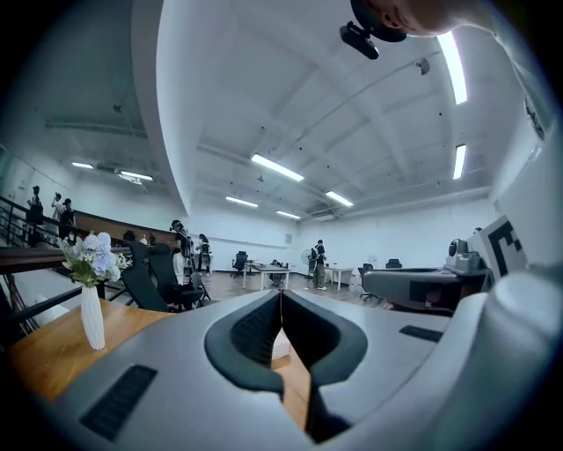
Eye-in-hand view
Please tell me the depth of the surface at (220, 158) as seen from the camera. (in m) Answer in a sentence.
The camera is 3.06 m from the surface at (220, 158).
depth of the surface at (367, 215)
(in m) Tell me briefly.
About 4.67 m.
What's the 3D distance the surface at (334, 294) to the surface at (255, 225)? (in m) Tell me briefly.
Roughly 4.27 m in a straight line.
